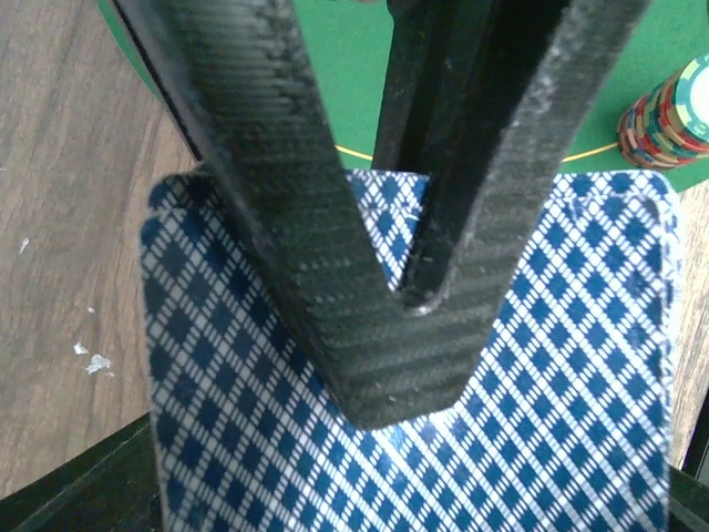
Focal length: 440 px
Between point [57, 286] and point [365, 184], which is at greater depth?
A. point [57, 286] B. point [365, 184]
A.
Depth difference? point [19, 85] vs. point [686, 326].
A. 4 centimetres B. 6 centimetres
A.
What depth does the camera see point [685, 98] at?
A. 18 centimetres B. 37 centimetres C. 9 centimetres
A.
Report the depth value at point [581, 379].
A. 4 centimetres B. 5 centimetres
B.
